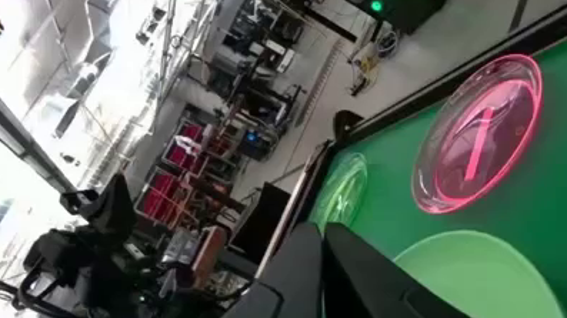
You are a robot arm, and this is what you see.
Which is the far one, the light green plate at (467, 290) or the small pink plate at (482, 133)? That would be the small pink plate.
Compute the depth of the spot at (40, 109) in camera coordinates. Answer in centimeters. About 426 cm from the camera.
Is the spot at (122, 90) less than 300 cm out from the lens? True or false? false
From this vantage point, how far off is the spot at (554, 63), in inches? Looks like 15 in.
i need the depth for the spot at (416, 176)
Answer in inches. Around 19 in.
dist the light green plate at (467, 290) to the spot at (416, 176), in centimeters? Straight line: 20 cm.
